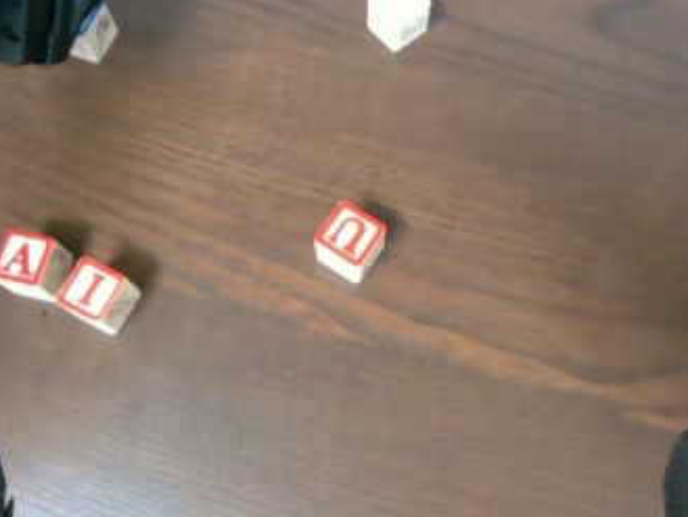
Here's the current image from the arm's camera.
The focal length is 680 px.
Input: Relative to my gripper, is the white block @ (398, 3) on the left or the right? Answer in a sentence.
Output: Measured against the claw, the white block @ (398, 3) lies right.
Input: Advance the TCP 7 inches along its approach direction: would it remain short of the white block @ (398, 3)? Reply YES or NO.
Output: YES.
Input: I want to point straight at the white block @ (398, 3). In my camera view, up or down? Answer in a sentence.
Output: In the wrist camera frame, the gripper points at the white block @ (398, 3) by going up.
